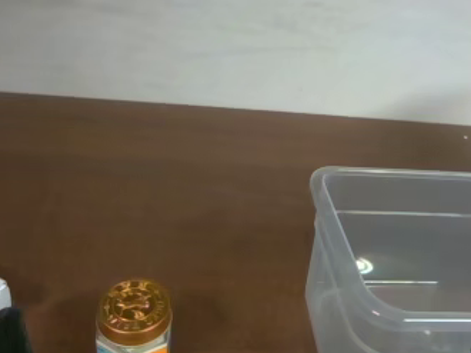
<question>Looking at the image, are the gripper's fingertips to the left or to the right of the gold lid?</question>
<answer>right</answer>
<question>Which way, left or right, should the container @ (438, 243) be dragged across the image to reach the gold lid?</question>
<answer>left</answer>
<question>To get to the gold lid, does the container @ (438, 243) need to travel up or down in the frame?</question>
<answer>down</answer>
